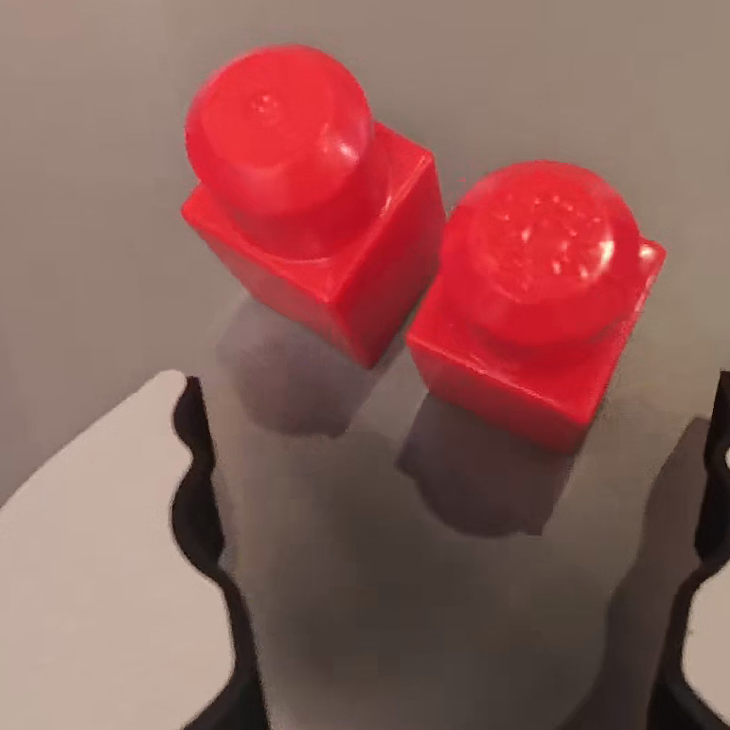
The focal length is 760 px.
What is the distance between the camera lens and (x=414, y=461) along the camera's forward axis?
0.499 ft

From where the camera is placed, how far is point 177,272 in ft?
0.568

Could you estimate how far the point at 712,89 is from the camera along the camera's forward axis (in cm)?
16.1

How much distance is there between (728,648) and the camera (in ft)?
0.223

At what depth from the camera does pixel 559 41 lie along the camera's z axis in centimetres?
17.1

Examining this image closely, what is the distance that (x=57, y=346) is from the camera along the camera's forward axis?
0.569 ft

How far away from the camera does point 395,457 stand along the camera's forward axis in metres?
0.153
